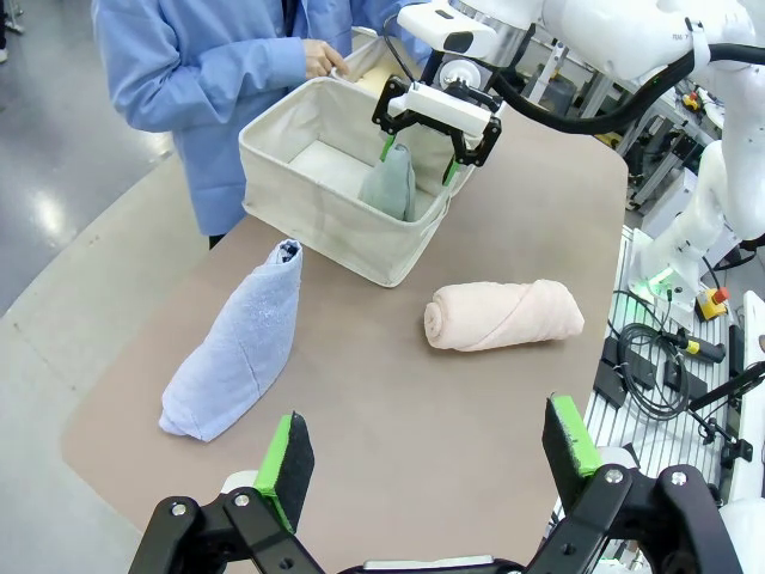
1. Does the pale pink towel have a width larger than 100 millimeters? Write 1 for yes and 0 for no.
0
